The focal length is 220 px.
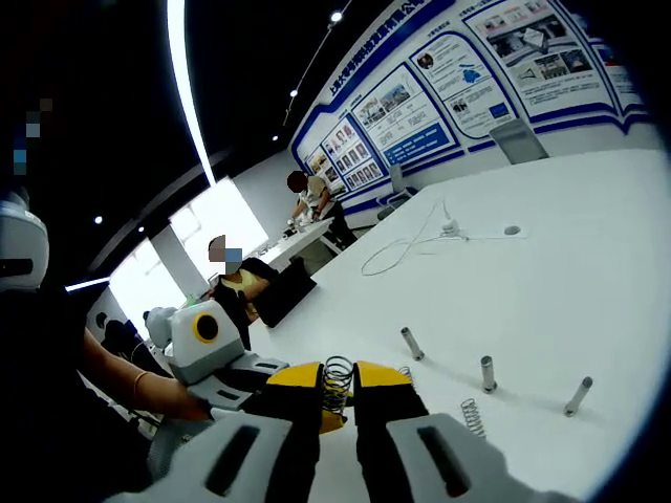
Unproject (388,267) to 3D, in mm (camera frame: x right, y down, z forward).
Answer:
(131, 22, 581)

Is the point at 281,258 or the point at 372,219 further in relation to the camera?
the point at 372,219

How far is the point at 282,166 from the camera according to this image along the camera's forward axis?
4893 millimetres

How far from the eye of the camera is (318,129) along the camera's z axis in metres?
3.494

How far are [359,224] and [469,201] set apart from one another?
13.353 ft

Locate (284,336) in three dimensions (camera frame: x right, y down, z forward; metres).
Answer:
(-0.150, 0.212, 0.563)

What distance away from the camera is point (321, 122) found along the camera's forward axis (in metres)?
3.272

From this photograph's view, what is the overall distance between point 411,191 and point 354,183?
126.0 cm

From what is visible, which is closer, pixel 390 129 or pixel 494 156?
pixel 494 156

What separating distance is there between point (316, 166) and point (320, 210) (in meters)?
2.134

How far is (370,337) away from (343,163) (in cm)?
374.6

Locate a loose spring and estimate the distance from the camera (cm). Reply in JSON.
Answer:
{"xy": [472, 416], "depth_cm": 15.3}

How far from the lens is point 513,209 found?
42.9cm

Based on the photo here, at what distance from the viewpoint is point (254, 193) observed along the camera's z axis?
15.259 ft

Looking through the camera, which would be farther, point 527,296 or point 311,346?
point 311,346

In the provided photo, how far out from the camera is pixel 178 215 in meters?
3.918

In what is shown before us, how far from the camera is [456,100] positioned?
1470mm

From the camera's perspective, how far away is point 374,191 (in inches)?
137.98
